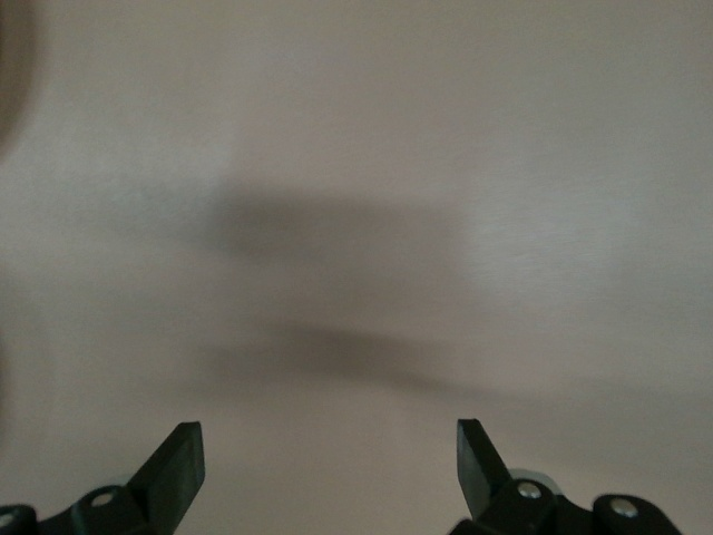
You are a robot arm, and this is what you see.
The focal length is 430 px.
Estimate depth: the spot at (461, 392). About 23.8 cm
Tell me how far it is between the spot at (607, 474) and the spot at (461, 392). About 9.0 cm
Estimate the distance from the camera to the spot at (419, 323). About 23.7 cm
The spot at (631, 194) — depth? About 21.6 cm
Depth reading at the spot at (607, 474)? About 23.2 cm
